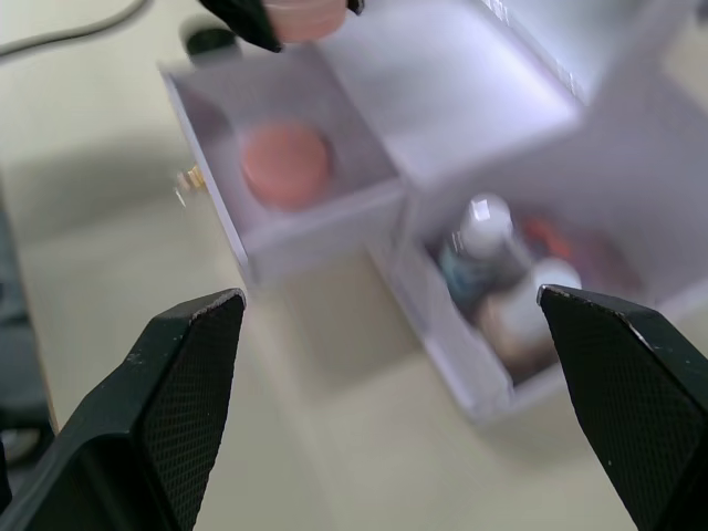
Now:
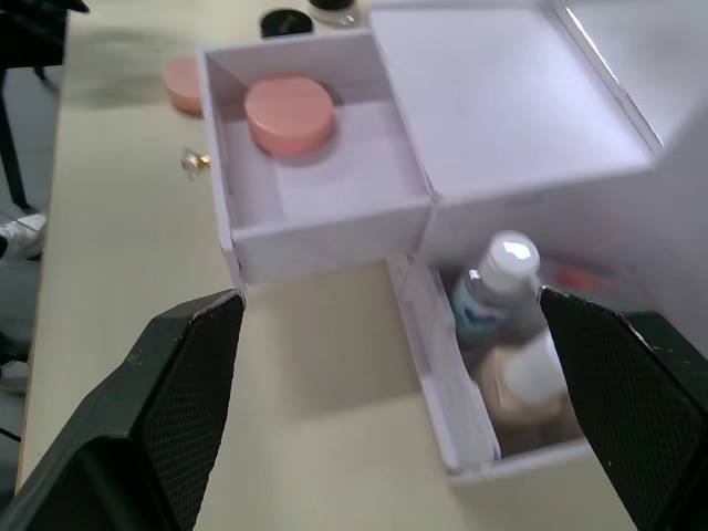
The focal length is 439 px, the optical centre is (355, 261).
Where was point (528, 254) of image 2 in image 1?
[501, 212]
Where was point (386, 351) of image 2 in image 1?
[386, 322]
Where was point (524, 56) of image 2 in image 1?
[459, 37]
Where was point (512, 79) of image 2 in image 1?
[453, 59]
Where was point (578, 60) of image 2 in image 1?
[504, 33]
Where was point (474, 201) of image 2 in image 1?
[448, 175]
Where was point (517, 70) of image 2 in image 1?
[455, 50]
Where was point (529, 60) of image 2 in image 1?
[463, 39]
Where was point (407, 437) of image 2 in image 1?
[423, 393]
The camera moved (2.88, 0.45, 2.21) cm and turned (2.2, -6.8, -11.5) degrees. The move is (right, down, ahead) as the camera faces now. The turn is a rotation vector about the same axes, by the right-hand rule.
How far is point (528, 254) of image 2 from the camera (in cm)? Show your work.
In image 1: (501, 212)
Lens distortion: small
With the camera's turn undone = (501, 212) rotated by (-2.2, 6.8, 11.5) degrees = (566, 264)
Shift in x = 566 - 528 = 38 px
Pixels from centre = 566 - 355 = 211 px
Depth = (focal length * move right - pixels from centre * move ahead) / shift = (439 * 2.88 - 211 * 2.21) / 38 = (1264.32 - 466.31) / 38 = 798.01 / 38 = 21.0 cm
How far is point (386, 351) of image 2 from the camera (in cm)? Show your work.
In image 1: (386, 322)
Lens distortion: small
With the camera's turn undone = (386, 322) rotated by (-2.2, 6.8, 11.5) degrees = (424, 351)
Shift in x = 424 - 386 = 38 px
Pixels from centre = 424 - 355 = 69 px
Depth = (focal length * move right - pixels from centre * move ahead) / shift = (439 * 2.88 - 69 * 2.21) / 38 = (1264.32 - 152.49) / 38 = 1111.83 / 38 = 29.3 cm
